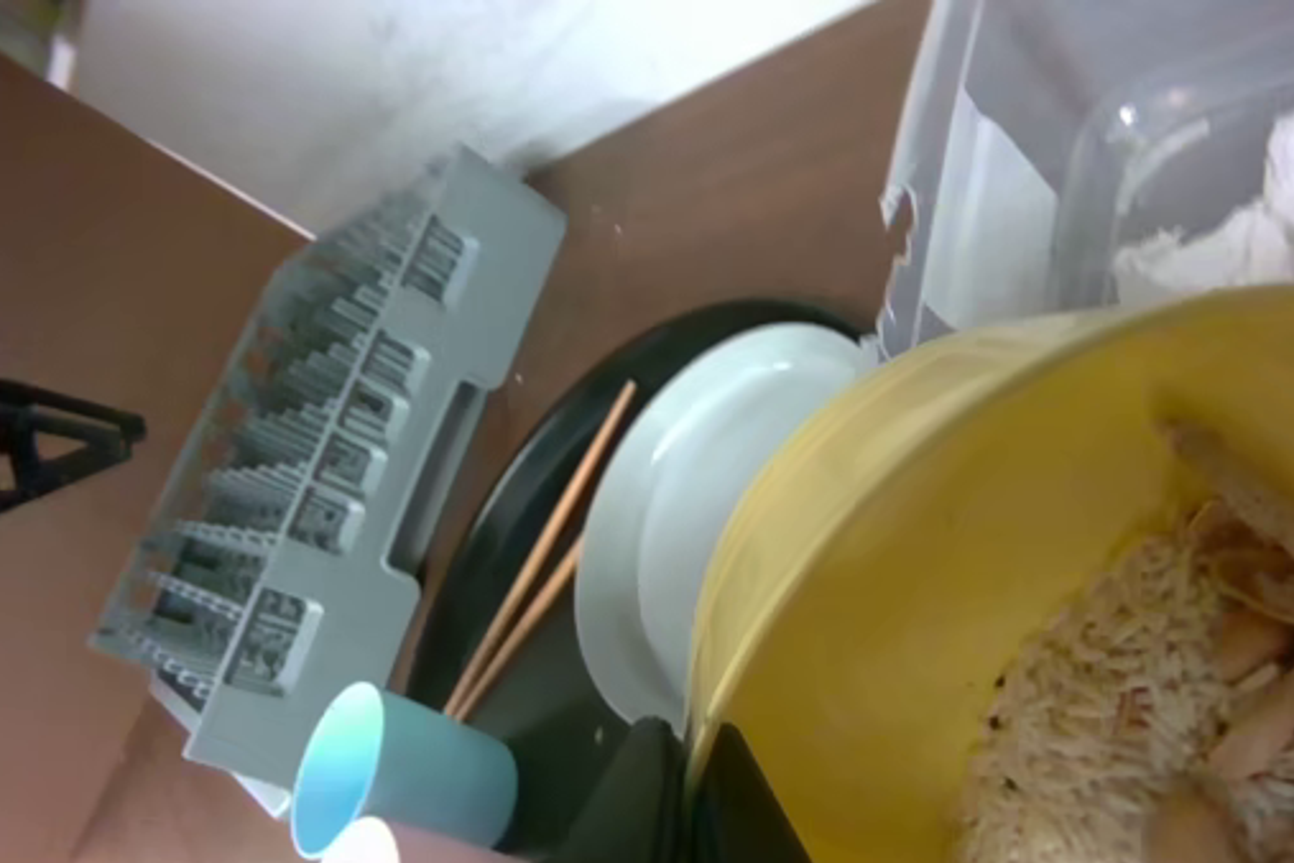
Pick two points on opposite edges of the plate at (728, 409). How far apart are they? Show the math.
Actual size ≈ 18.4 cm
Edge pixels: (598, 688), (780, 325)
Size in the image = √((780 - 598)² + (688 - 325)²) = 406 px
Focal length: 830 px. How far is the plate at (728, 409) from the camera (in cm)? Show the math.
Distance = focal length × actual size / size in the image = 830 × 18.4 / 406 = 37.6 cm
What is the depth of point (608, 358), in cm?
49.1
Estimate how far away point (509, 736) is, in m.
0.436
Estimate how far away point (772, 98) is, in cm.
52.6
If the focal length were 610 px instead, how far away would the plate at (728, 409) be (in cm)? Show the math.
Distance = focal length × actual size / size in the image = 610 × 18.4 / 406 = 27.6 cm
